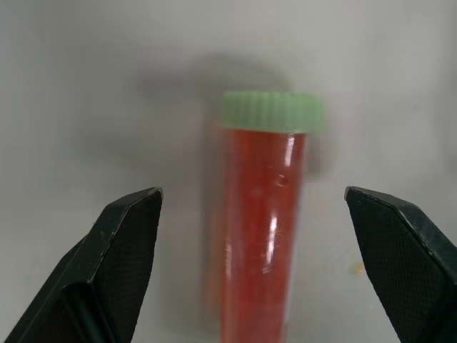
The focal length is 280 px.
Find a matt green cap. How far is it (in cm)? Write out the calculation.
Pixel: (278, 112)
Opposite edges: (272, 131), (273, 92)
Apparent span = √((273 - 272)² + (131 - 92)²) = 39 px
Actual span ≈ 1.3 cm
Distance from the camera = focal length × actual span / apparent span = 280 × 1.3 / 39 = 9.3 cm
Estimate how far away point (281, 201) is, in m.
0.10
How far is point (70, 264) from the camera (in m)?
0.06
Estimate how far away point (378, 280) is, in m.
0.08
